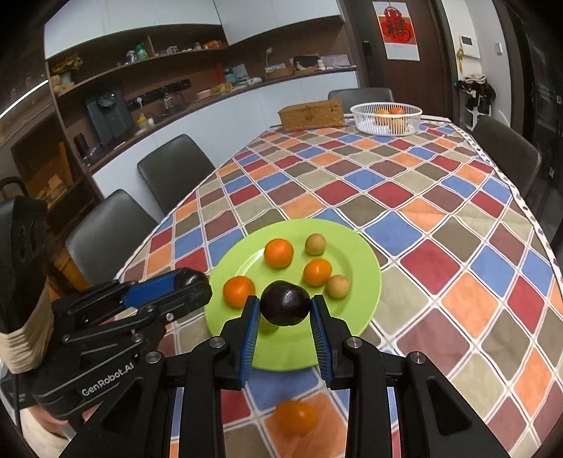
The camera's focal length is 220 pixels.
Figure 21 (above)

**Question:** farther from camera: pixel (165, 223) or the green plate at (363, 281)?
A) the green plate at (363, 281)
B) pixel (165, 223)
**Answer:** B

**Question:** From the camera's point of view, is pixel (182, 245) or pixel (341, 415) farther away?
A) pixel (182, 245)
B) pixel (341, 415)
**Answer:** A

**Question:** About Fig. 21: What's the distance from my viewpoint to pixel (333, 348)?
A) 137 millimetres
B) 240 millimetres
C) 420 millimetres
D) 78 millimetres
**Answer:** D

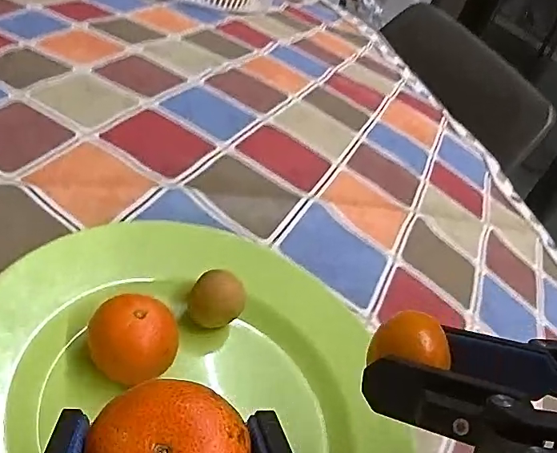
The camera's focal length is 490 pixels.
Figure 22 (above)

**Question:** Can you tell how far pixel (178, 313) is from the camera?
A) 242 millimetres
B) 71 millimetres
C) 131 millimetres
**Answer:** A

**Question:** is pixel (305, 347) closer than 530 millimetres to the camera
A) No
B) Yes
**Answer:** B

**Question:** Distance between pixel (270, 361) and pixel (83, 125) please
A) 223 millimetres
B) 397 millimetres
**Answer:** A

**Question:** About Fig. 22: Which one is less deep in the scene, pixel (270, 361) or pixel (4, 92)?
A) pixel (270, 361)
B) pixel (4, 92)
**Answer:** A

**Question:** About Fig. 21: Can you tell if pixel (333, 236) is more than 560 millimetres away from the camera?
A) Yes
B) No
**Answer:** B

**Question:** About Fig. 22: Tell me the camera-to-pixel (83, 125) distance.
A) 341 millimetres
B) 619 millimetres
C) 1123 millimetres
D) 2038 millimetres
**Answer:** A

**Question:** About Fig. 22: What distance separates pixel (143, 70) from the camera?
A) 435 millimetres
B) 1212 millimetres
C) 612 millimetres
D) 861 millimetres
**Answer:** A

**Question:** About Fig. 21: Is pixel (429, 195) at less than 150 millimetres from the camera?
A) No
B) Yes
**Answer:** A

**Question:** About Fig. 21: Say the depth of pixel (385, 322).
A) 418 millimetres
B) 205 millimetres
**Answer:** B

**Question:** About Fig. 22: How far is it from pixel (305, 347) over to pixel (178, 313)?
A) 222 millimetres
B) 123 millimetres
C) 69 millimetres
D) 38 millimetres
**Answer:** C

